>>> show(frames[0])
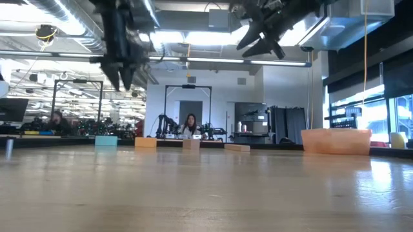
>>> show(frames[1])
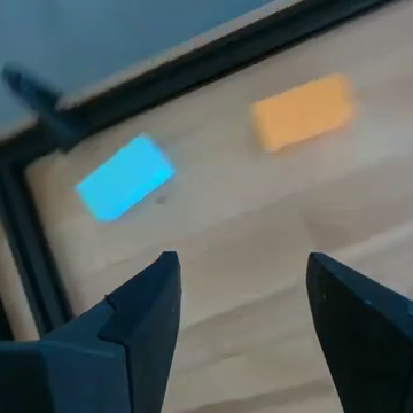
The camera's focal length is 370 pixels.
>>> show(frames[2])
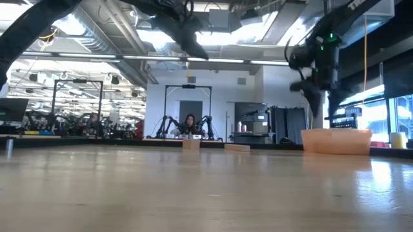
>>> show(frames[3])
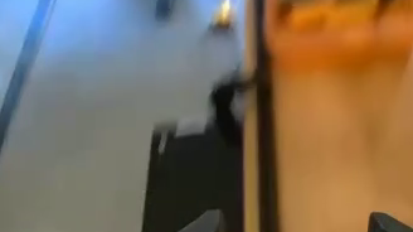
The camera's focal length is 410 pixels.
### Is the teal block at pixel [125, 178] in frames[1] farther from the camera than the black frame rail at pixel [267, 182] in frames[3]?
no

